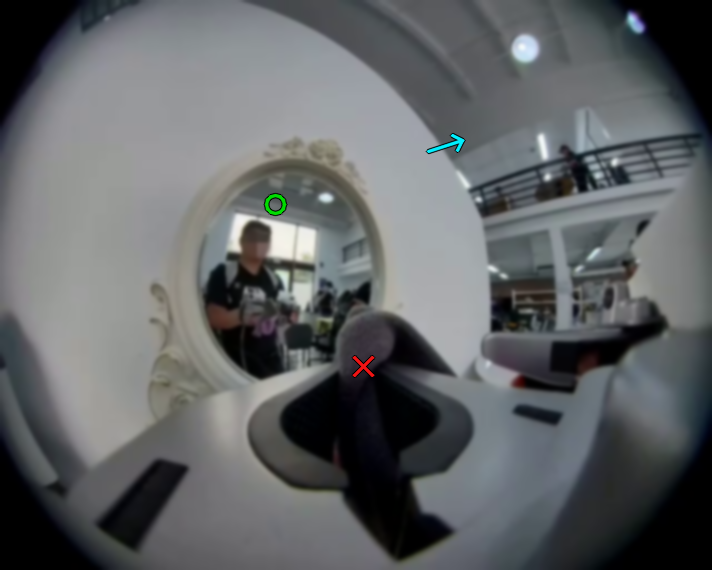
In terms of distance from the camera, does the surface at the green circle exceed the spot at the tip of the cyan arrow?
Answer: No.
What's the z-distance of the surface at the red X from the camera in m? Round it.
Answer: Somewhere near 0.09 meters.
